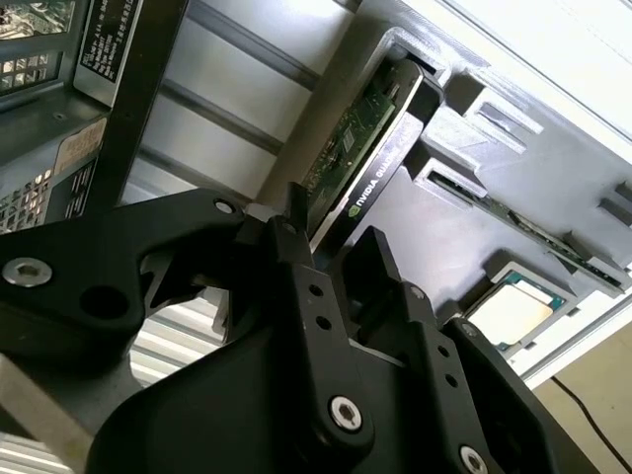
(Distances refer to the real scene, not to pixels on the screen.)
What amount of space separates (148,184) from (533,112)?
8.19 inches

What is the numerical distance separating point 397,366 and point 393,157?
7.1 centimetres

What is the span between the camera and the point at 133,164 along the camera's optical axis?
0.649 ft

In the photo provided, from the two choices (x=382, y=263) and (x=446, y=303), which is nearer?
(x=382, y=263)

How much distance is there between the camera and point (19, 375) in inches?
2.31

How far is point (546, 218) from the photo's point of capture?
8.72 inches

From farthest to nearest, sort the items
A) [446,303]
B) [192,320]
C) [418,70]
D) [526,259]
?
1. [192,320]
2. [446,303]
3. [526,259]
4. [418,70]

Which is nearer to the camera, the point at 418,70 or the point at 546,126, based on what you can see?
the point at 418,70

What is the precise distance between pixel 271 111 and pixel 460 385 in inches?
6.29

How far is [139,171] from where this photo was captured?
0.716 feet

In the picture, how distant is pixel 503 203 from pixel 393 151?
4.67 inches

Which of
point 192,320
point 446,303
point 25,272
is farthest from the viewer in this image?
point 192,320

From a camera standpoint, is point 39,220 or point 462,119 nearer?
point 39,220

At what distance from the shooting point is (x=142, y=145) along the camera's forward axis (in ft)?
0.691

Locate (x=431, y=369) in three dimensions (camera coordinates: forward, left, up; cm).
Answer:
(8.3, -2.5, -2.8)

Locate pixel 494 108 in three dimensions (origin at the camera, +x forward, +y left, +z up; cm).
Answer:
(16.8, -7.8, 5.5)

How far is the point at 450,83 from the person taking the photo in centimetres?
18.5

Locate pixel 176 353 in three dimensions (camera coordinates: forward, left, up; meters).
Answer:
(0.301, 0.107, -0.090)

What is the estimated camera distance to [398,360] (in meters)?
0.091

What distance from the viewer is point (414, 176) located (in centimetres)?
18.8

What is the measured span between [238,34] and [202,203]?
11.3 cm

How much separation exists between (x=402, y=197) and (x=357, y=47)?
0.081 metres

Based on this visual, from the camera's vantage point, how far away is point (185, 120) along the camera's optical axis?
0.665 ft
